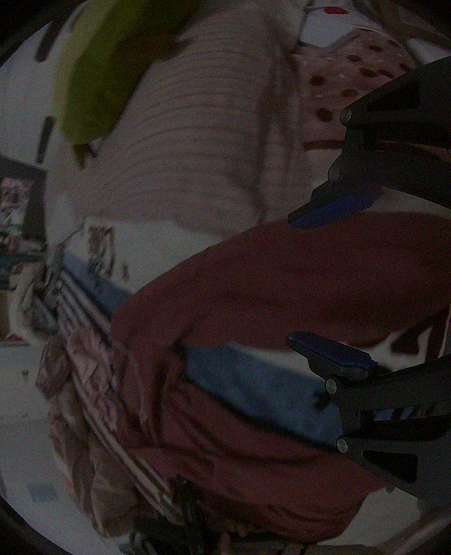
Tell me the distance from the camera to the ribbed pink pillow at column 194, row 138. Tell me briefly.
About 14.0 cm from the camera.

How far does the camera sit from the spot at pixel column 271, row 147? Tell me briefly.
Close to 14.9 cm.

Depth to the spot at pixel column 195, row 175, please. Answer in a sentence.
I'd say 15.6 cm.

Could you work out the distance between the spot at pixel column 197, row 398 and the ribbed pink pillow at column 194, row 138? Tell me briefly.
Approximately 26.7 cm.

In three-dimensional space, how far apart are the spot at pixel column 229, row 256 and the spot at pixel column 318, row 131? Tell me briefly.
Approximately 13.9 cm.

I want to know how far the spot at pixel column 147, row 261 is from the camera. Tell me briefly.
Close to 29.6 cm.

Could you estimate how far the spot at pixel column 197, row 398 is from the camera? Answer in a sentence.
It's 22.5 cm away.

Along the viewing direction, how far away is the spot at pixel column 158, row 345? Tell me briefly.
About 23.3 cm from the camera.

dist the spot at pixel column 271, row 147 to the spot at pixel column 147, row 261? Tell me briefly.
23.1 cm or so.

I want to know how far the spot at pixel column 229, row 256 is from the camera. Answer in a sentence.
The spot at pixel column 229, row 256 sits about 17.7 cm away.

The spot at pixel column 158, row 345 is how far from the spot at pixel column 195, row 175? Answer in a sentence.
That's roughly 18.8 cm.

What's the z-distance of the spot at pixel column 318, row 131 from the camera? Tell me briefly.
14.4 cm, roughly.

